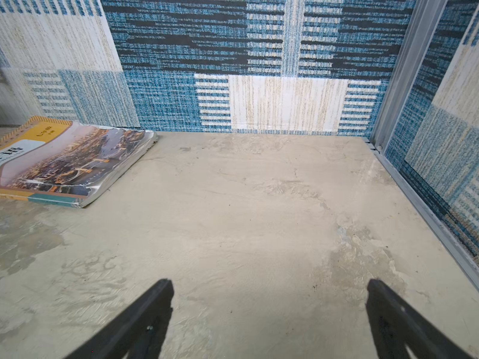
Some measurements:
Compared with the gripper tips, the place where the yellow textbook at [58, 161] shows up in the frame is higher.
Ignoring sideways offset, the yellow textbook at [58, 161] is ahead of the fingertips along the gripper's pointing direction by 23.3 centimetres.
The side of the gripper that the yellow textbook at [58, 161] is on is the left.
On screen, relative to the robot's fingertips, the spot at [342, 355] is lower.
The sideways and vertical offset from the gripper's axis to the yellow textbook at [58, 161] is 33.9 centimetres to the left and 3.4 centimetres down.
